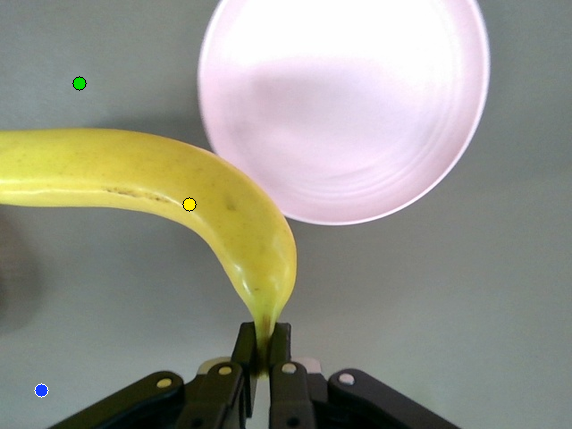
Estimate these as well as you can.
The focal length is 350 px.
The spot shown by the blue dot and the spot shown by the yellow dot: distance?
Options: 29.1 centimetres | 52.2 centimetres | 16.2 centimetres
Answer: 52.2 centimetres
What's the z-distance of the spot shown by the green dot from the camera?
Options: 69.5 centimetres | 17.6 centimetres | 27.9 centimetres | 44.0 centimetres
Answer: 27.9 centimetres
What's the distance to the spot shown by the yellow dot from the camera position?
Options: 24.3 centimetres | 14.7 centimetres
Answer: 14.7 centimetres
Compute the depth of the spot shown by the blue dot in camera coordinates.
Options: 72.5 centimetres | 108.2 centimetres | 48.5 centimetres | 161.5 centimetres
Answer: 48.5 centimetres
